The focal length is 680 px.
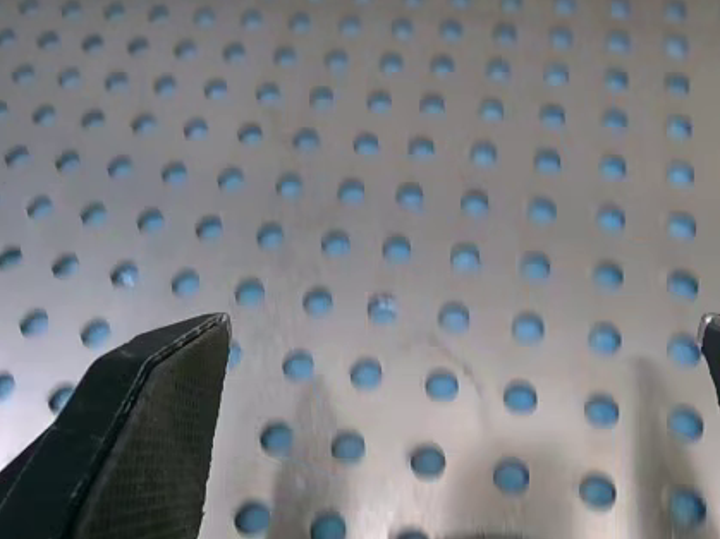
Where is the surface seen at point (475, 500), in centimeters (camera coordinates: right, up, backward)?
(2.1, -4.3, -12.4)

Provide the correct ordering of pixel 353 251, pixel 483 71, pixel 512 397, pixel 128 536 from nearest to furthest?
pixel 128 536 → pixel 512 397 → pixel 353 251 → pixel 483 71

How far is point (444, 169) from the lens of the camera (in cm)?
16.9

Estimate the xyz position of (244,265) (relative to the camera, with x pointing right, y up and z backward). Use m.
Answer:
(-0.027, 0.001, -0.160)

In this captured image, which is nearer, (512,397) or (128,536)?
(128,536)

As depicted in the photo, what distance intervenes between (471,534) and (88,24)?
0.632 ft

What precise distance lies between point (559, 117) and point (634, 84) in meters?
0.022

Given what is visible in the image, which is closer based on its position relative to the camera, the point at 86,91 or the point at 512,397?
the point at 512,397

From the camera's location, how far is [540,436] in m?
0.130

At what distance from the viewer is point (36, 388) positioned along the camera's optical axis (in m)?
0.148

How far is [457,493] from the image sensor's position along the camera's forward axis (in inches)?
4.93

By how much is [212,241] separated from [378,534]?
8.0 cm

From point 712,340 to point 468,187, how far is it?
80 mm

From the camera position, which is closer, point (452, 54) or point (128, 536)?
point (128, 536)

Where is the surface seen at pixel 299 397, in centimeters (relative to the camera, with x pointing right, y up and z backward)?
(-1.2, -2.6, -14.0)

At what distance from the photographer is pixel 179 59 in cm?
20.4

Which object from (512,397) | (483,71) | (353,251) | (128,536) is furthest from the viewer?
(483,71)

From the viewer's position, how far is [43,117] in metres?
0.198

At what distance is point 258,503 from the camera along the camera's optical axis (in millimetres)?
129

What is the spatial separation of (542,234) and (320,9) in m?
0.106

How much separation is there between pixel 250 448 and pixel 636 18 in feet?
0.517

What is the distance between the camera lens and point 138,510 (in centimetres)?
6.9

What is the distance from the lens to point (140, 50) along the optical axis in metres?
0.214
